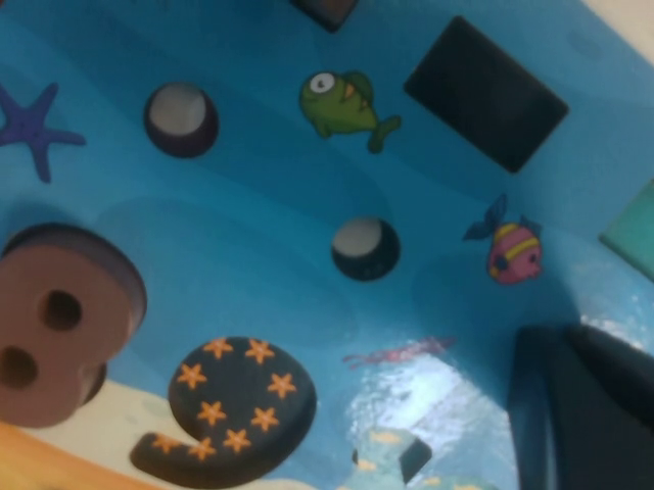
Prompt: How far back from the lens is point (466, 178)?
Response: 11.8 cm

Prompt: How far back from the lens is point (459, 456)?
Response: 14.0 cm

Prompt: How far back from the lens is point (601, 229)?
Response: 12.1 cm

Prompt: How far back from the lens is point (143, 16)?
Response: 10.8 cm

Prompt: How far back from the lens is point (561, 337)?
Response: 11.3 cm

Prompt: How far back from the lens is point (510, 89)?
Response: 11.3 cm

